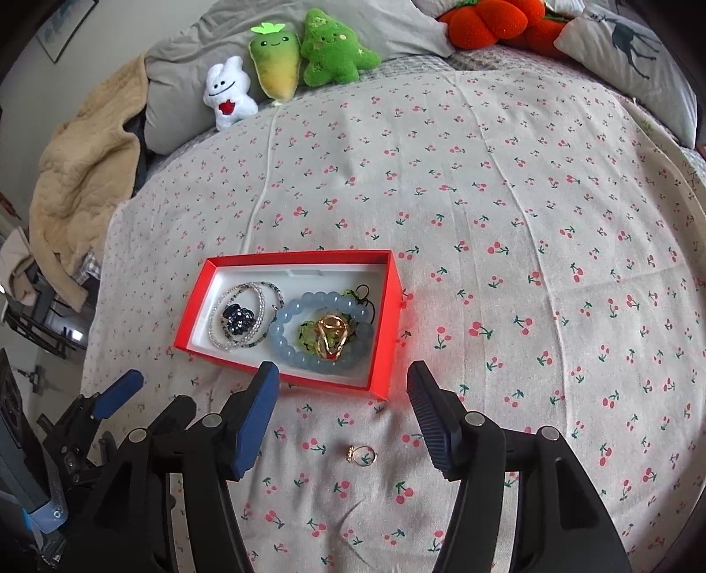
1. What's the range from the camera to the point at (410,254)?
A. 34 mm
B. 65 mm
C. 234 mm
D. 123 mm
C.
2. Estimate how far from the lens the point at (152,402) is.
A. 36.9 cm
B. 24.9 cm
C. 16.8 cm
B.
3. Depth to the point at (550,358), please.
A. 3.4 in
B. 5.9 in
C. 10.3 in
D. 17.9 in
B.
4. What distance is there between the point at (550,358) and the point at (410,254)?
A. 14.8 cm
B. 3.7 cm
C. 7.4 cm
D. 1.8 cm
A.
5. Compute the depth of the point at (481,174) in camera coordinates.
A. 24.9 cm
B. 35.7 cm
A.
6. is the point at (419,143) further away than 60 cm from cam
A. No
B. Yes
A.
